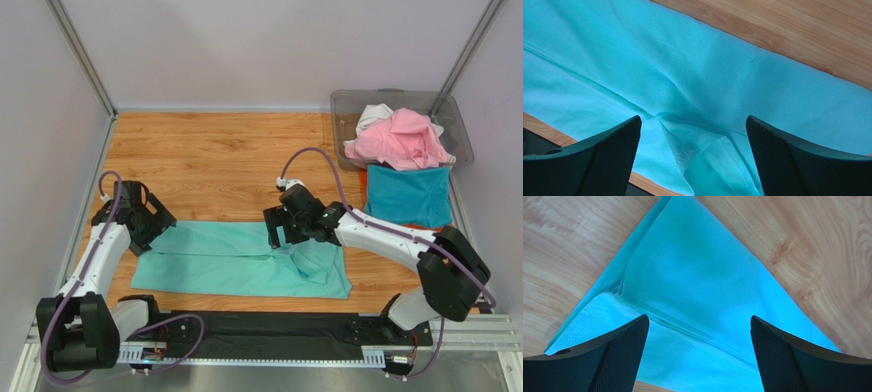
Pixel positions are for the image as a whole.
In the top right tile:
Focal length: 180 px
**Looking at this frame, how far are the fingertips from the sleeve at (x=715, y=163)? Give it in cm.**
10.0 cm

